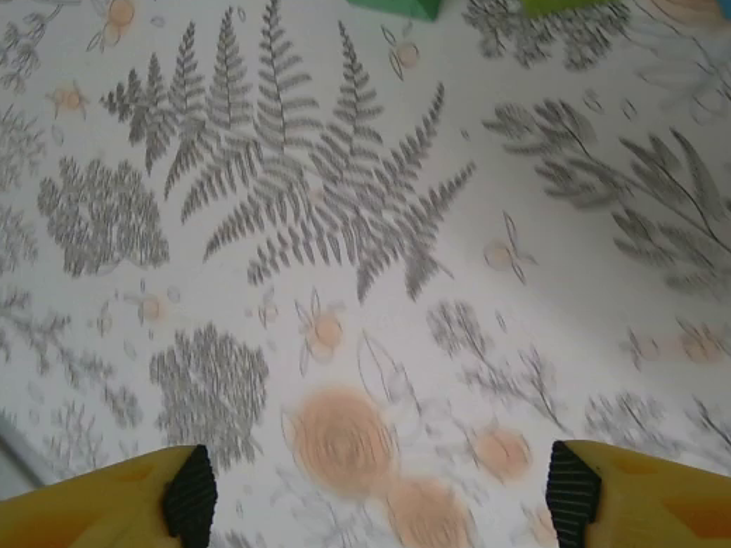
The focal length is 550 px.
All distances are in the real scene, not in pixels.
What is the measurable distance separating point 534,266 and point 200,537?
124 mm

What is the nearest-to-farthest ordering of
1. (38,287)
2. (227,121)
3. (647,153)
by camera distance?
(647,153) → (227,121) → (38,287)

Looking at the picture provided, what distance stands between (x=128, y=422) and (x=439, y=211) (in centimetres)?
16.4

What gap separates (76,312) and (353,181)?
14.4cm

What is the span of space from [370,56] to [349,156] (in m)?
0.04

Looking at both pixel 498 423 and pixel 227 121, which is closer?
pixel 498 423

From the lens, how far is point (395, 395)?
0.20m

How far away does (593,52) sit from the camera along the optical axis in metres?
0.16

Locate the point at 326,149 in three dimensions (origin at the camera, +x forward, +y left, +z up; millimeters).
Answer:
(195, 14, 44)

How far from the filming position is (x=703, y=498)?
2.80 inches

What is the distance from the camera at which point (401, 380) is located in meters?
0.19

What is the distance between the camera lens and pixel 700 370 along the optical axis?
159mm

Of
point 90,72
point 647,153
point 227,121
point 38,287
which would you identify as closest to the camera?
point 647,153

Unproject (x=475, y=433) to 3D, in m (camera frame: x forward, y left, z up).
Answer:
(0.186, -0.037, -0.054)

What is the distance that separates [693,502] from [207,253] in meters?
0.18

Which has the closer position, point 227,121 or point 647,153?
point 647,153

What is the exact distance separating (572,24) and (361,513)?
7.13 inches

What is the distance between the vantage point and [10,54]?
246mm

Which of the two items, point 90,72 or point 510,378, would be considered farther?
point 90,72

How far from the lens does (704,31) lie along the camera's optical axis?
0.493 ft

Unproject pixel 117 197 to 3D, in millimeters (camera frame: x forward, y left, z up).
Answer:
(232, 105, 32)

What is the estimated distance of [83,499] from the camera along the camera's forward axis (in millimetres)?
73

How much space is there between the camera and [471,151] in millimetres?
177
